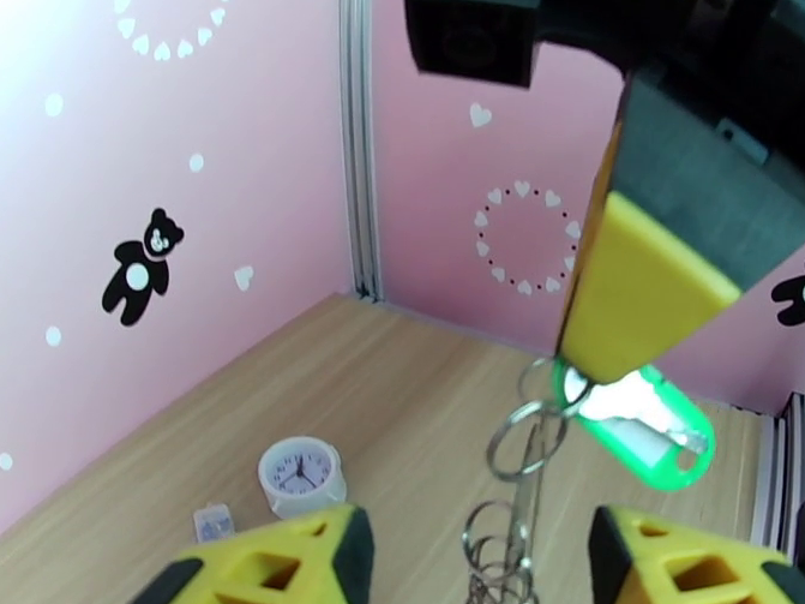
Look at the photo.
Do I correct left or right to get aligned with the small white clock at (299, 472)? Left!
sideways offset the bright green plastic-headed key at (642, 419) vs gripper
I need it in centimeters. 3.6 cm to the right to line up with the bright green plastic-headed key at (642, 419).
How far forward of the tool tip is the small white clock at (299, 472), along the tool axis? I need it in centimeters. 25.5 cm.
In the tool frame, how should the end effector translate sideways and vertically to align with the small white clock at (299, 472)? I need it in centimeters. The sideways and vertical offset from the gripper's axis to the small white clock at (299, 472) is 18.1 cm to the left and 29.3 cm down.
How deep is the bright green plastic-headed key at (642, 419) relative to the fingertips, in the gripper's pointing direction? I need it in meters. Approximately 0.026 m.
